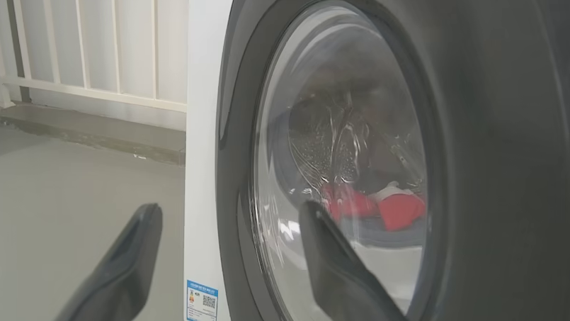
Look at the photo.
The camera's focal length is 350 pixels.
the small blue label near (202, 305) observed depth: 67 centimeters
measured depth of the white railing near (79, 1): 128 centimeters
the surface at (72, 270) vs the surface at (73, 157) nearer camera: The surface at (72, 270)
